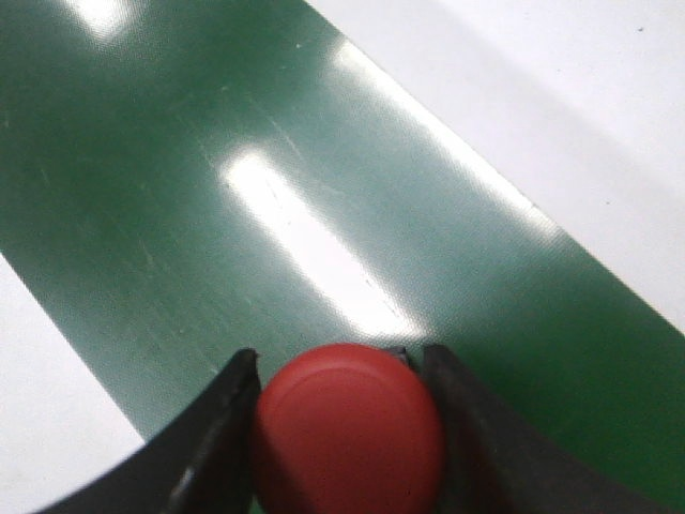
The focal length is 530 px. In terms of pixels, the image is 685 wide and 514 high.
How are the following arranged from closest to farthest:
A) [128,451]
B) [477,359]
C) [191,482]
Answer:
[191,482]
[477,359]
[128,451]

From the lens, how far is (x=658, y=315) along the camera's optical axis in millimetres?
167

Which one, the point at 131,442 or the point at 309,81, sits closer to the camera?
the point at 309,81

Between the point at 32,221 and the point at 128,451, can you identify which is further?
the point at 128,451

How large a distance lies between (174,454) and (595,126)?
0.823 feet

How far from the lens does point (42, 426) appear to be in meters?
0.26

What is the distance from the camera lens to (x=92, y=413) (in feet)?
0.84

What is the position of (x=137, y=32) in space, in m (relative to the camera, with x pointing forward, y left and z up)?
(0.216, 0.082, 0.086)

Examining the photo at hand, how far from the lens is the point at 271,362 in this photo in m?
0.18

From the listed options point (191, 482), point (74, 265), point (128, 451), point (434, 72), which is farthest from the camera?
point (434, 72)

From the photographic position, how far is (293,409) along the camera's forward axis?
0.10 m

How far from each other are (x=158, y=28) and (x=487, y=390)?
19.4cm

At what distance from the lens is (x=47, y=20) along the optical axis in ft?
0.73

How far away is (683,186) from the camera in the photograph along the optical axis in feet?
0.81

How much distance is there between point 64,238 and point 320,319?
0.336 ft

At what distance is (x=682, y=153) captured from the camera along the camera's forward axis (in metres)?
0.25

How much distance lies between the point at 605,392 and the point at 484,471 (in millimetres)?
112

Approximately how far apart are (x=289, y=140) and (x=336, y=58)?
0.121ft

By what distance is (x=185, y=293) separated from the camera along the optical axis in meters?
0.19

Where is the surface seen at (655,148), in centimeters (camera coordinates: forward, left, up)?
(25.2, -15.0, 4.6)

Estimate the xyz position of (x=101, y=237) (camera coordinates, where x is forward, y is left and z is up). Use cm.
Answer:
(19.8, 8.9, 0.3)

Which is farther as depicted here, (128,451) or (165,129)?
(128,451)

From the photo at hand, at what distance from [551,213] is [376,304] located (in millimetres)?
119
